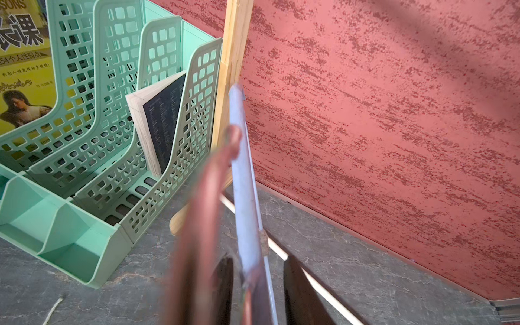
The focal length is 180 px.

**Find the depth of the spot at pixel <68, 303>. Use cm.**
26.3cm

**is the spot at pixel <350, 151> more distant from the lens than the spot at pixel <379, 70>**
yes

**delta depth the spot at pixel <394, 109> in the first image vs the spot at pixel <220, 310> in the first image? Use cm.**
22.3cm

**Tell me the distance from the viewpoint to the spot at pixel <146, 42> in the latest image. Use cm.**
26.8cm

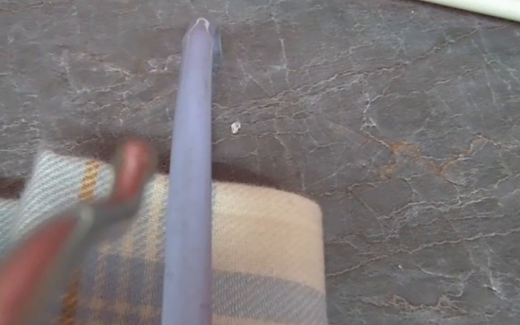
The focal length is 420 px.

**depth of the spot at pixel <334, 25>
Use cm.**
30.1cm

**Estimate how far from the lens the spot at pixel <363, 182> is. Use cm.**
25.3cm

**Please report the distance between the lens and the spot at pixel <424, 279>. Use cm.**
23.4cm

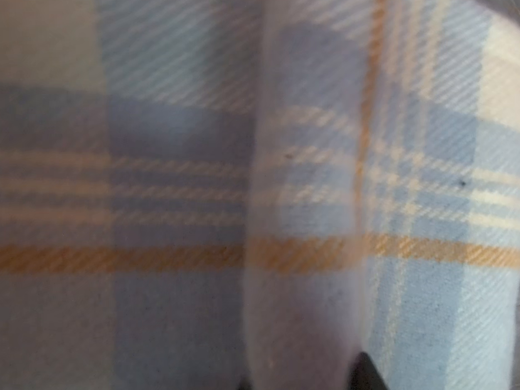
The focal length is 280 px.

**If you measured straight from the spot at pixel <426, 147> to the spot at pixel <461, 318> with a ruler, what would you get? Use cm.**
6.2cm

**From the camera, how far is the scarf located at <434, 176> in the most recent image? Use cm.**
8.9cm

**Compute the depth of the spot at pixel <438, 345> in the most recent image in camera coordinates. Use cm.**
9.0cm

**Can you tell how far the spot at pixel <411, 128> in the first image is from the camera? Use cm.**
29.7cm

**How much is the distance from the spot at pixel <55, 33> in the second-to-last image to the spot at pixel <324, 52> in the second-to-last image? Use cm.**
17.3cm

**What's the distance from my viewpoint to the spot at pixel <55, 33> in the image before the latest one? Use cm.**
26.0cm

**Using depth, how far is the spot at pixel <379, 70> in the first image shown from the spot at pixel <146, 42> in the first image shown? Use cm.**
34.2cm

